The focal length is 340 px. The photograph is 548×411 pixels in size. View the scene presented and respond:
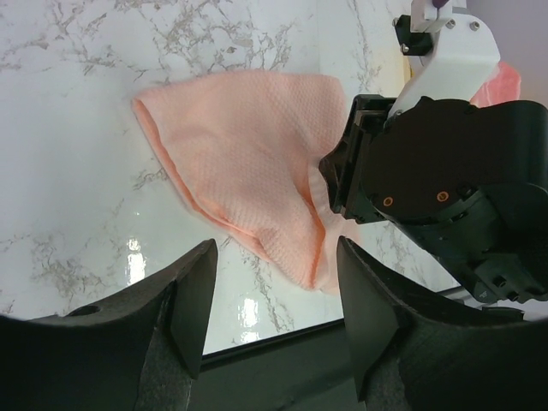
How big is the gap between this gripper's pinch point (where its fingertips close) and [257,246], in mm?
178

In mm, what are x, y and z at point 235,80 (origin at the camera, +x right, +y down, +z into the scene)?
(-42, -122, 325)

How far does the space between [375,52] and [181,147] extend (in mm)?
371

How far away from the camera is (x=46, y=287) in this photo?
21.9cm

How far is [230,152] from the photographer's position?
30.6 cm

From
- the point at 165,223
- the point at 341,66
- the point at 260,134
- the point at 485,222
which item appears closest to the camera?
the point at 485,222

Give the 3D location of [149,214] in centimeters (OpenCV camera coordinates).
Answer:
(-10.3, 0.6, 26.7)

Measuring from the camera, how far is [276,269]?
34.8 cm

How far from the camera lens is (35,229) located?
8.56 inches

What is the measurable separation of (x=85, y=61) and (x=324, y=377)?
38.1 cm

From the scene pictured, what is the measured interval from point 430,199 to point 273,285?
23.4 centimetres

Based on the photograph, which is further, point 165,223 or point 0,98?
point 165,223

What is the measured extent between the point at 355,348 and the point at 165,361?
6.5 centimetres

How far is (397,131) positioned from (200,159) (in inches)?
6.73

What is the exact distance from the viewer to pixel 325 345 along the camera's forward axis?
38.2cm

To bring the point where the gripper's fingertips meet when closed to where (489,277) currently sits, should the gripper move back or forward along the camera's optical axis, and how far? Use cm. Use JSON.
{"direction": "forward", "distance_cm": 1.9}

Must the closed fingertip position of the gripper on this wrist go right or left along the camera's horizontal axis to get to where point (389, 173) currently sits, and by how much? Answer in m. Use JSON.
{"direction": "right", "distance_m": 0.053}

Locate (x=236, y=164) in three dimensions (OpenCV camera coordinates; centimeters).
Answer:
(-3.8, -3.8, 30.5)

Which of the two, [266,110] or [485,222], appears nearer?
[485,222]

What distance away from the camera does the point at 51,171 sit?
8.87 inches

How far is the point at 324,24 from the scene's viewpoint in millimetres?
425

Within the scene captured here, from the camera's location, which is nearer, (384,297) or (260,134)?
(384,297)

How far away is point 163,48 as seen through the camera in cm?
28.3

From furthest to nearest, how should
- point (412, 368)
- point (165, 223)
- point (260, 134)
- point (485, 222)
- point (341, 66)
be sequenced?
1. point (341, 66)
2. point (260, 134)
3. point (165, 223)
4. point (485, 222)
5. point (412, 368)

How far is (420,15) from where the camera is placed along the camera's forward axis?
195 mm

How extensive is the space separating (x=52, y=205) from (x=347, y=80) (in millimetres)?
372

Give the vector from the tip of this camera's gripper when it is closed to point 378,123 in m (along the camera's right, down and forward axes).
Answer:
(0.067, -0.073, 0.070)
